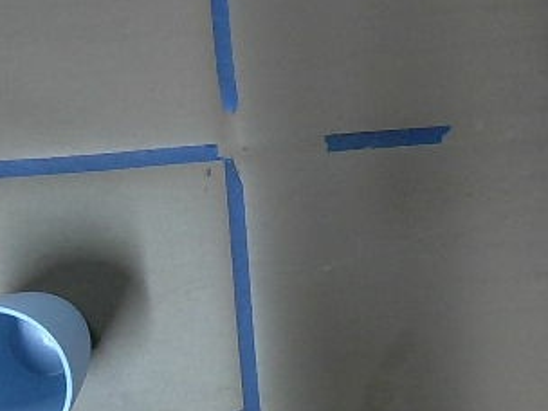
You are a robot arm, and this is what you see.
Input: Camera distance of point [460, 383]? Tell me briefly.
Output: Approximately 50.8 centimeters.
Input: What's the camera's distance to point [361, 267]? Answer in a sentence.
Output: That's 50.2 centimeters.
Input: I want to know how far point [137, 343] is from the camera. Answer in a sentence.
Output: The depth is 50.5 centimeters.
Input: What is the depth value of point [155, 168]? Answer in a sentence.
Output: The depth is 49.6 centimeters.
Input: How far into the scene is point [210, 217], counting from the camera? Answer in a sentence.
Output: I'd say 49.8 centimeters.
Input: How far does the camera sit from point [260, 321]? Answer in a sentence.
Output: Point [260, 321] sits about 50.4 centimeters away.
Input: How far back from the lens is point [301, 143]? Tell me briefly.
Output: Approximately 49.5 centimeters.
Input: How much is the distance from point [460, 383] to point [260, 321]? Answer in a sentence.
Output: It comes to 12.9 centimeters.
